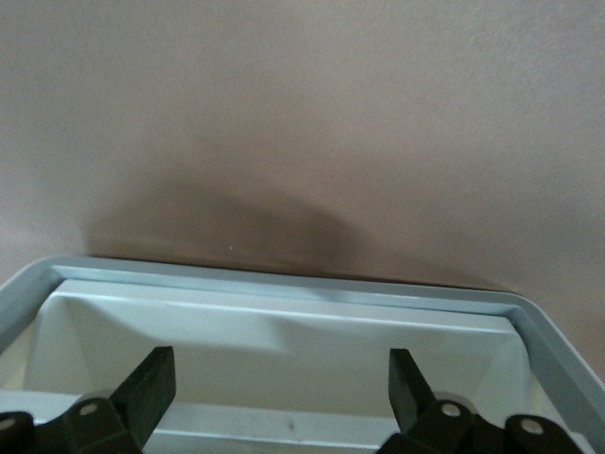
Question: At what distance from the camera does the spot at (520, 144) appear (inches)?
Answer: 6.7 in

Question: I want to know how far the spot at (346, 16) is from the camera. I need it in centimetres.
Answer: 14.9 cm

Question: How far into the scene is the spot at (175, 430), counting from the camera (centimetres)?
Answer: 13.3 cm

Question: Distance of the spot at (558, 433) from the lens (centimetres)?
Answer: 9.4 cm

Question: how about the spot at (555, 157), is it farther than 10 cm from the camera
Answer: Yes

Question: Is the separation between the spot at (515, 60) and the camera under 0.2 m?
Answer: Yes

